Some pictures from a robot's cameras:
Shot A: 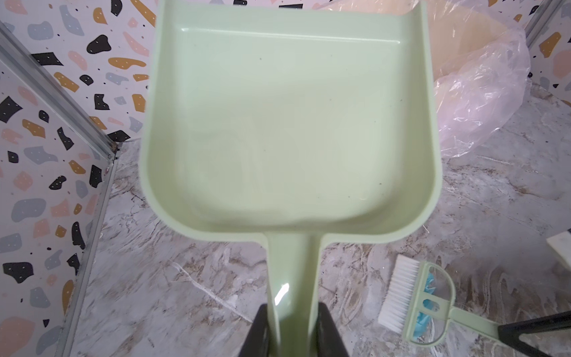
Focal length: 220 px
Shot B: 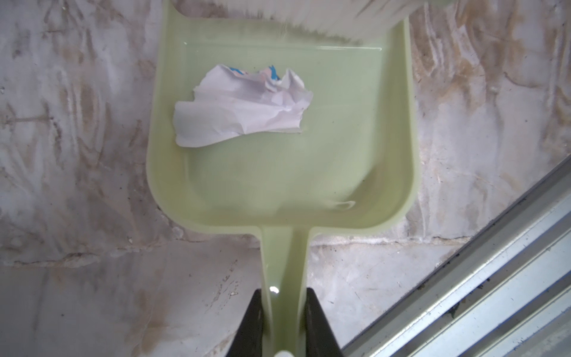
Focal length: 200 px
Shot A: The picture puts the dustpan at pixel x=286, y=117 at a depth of 12 cm.
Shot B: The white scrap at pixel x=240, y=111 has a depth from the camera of 11 cm.
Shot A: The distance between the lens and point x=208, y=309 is 36 cm.
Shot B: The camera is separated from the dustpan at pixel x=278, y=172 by 11 cm.
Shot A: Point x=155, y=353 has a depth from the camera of 33 cm.
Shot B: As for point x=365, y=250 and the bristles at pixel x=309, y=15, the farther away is point x=365, y=250.
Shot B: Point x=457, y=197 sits 13 cm from the camera.
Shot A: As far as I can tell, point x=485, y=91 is 21 cm from the camera.
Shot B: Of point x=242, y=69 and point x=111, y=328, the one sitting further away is point x=111, y=328.
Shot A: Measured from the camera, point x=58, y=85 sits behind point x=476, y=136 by 28 cm.
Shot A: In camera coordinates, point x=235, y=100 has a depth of 12 cm.
